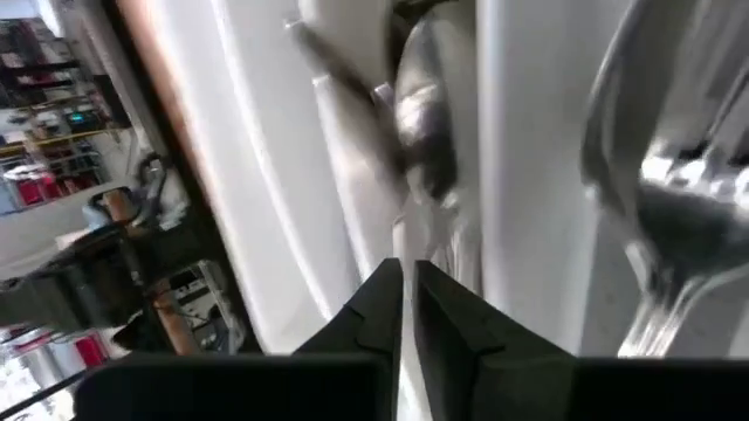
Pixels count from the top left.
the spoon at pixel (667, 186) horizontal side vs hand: right
